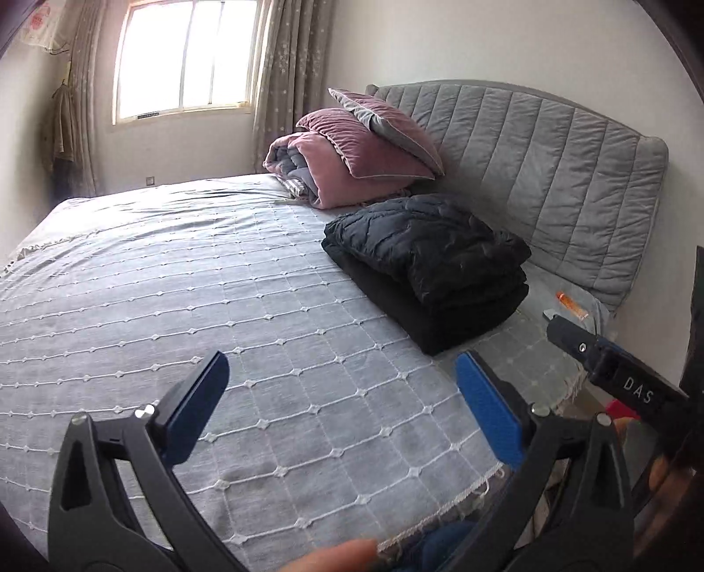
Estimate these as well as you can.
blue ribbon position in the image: Not in this picture.
distance the surface at (249, 119) to the pink pillows located at (365, 150): 1803 mm.
sensor-to-surface at (480, 164) distance: 873 mm.
